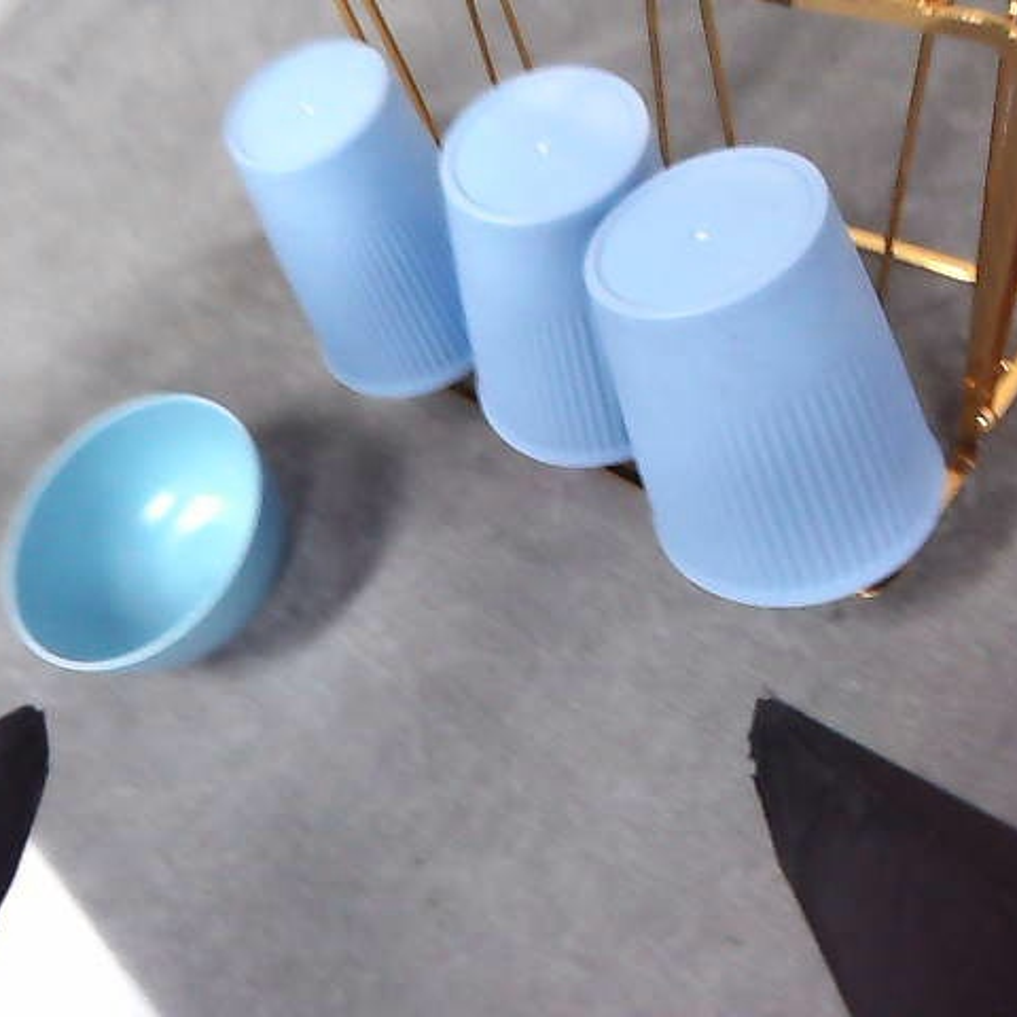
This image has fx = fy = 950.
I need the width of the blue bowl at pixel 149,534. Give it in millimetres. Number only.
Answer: 118
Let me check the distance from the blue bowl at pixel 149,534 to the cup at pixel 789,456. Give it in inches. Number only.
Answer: 11.3
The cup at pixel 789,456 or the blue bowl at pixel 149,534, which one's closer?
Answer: cup
